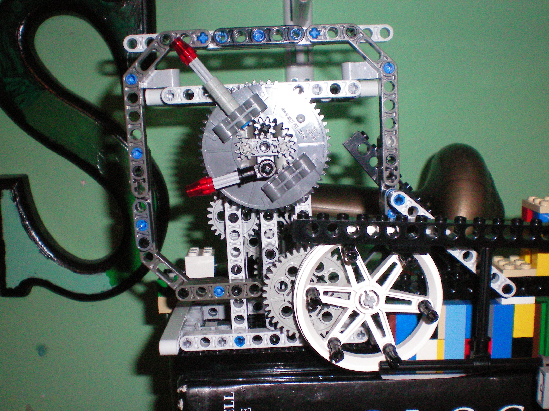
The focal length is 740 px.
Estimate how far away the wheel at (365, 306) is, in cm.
31.6
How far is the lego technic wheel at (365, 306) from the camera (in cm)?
31.6
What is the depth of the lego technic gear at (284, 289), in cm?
32.8
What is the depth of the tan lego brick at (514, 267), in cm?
35.5
